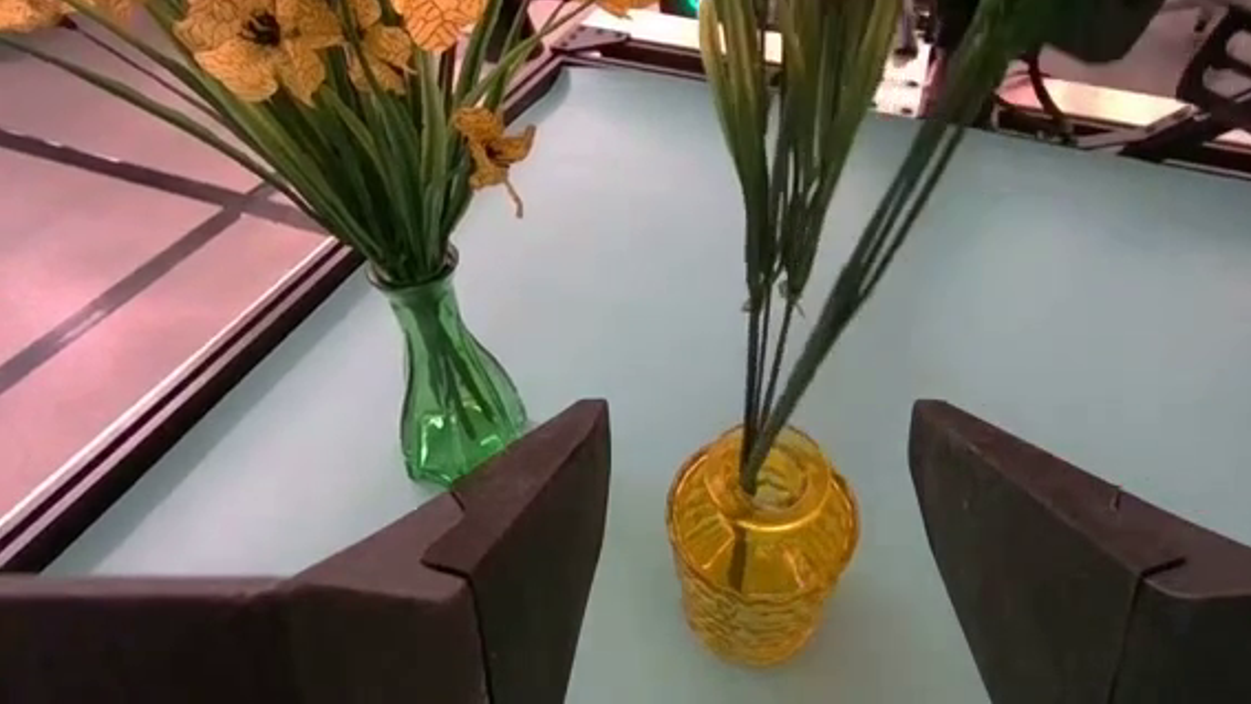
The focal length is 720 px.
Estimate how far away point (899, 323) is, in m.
0.449
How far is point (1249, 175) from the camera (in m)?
0.579
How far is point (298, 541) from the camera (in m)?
0.333
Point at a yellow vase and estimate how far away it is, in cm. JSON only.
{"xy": [766, 546], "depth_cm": 24.2}
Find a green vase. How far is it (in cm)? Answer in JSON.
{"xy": [462, 409], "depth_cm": 33.7}
